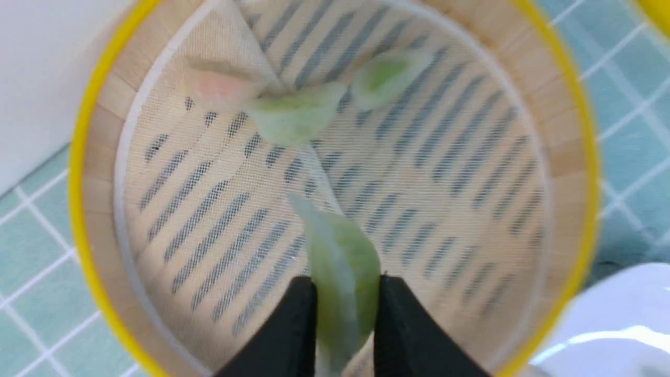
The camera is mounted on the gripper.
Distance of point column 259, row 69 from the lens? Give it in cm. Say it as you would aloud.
Twenty-seven centimetres
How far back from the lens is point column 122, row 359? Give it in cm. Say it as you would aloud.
Twenty-nine centimetres
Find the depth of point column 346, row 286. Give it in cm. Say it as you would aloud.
Twelve centimetres
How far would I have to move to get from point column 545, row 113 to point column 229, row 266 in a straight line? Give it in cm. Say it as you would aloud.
Twenty-one centimetres
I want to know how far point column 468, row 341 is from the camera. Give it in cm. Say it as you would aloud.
Twenty-seven centimetres
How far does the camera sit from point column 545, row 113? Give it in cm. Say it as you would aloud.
Twenty-eight centimetres
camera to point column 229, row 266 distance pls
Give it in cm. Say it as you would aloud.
Twenty-seven centimetres
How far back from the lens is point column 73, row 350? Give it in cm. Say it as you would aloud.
Twenty-nine centimetres
